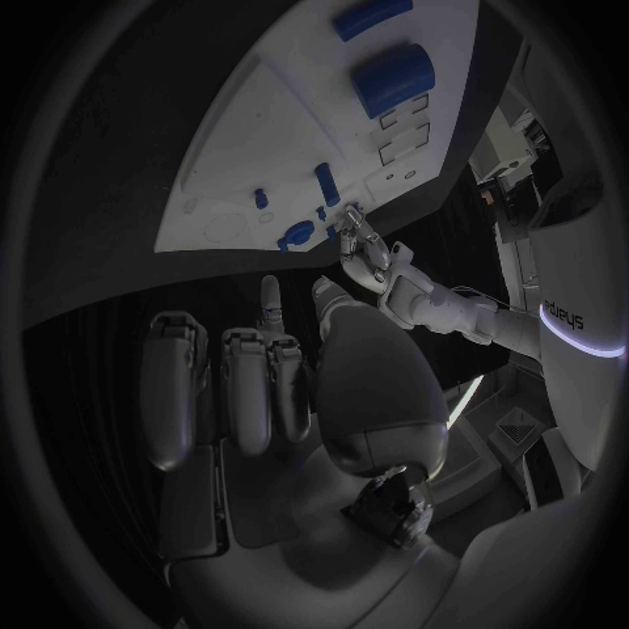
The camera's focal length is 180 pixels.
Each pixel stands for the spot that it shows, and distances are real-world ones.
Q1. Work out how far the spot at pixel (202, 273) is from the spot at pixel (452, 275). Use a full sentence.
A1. The spot at pixel (202, 273) and the spot at pixel (452, 275) are 1464 millimetres apart.

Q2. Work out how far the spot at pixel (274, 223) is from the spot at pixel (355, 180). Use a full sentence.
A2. The spot at pixel (274, 223) and the spot at pixel (355, 180) are 144 millimetres apart.

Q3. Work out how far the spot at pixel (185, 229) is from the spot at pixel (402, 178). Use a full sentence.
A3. The spot at pixel (185, 229) and the spot at pixel (402, 178) are 356 millimetres apart.

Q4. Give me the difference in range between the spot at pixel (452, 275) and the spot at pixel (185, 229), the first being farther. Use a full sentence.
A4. The depth of the spot at pixel (452, 275) minus the depth of the spot at pixel (185, 229) comes out to 853 millimetres.

